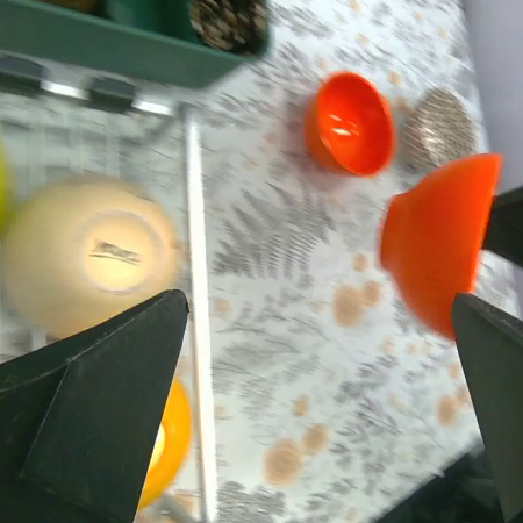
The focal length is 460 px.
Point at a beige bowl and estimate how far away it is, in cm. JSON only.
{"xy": [90, 249], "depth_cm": 24.9}
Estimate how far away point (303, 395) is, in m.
0.456
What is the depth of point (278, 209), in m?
0.465
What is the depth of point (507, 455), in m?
0.106
